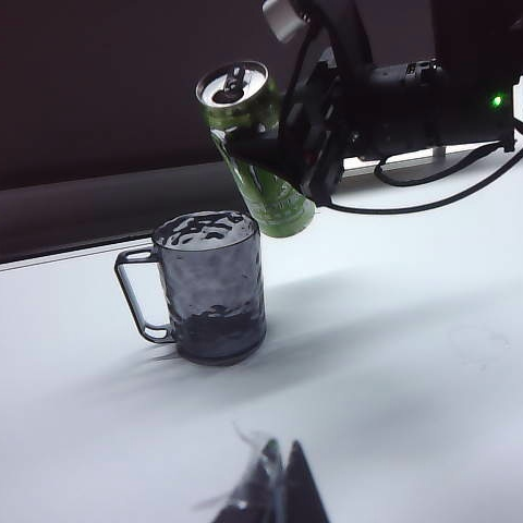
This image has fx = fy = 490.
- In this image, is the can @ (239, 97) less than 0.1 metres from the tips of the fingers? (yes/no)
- no
